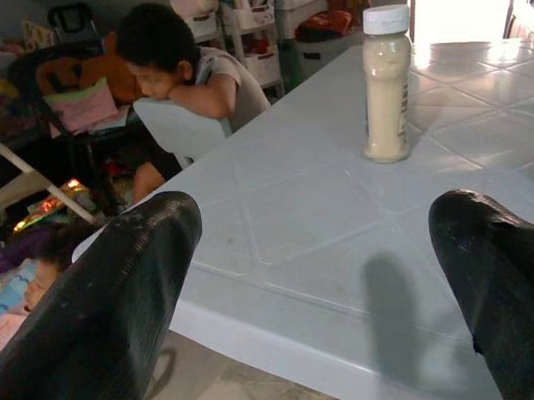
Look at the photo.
I'd like the real length of the cream bottle, please. In cm, please. No need to be exact. Number only.
14
Judging by the image, how wide do you think the cream bottle is? In cm, please. No need to be exact. Number only.
4
What distance is the cream bottle from the camera at? In cm, please. No need to be exact. Number only.
32
